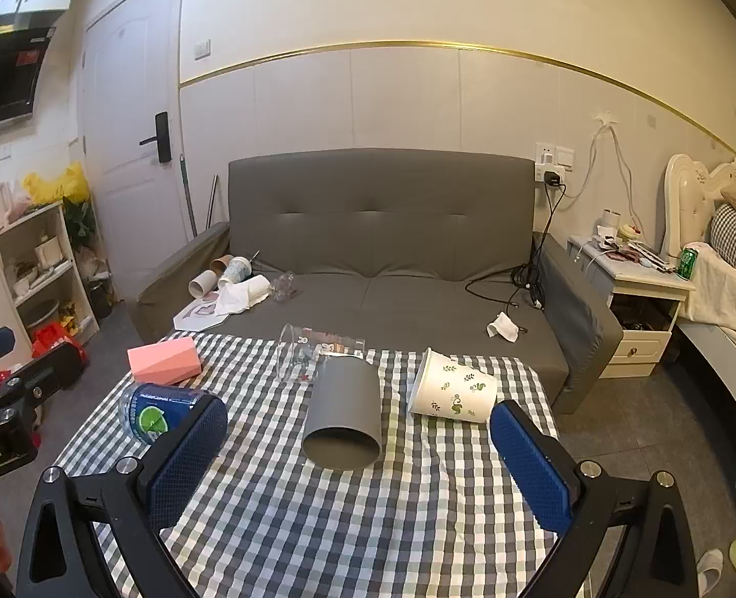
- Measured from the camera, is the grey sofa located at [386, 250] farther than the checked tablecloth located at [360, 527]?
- yes
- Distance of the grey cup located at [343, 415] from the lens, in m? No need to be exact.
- The camera is 0.25m from the grey cup located at [343, 415].
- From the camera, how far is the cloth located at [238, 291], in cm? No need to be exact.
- It's 95cm away.
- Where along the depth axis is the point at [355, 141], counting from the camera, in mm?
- 1072mm or so.
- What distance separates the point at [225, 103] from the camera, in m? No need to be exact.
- It's roughly 1.04m from the lens.
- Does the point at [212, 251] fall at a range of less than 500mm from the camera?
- no
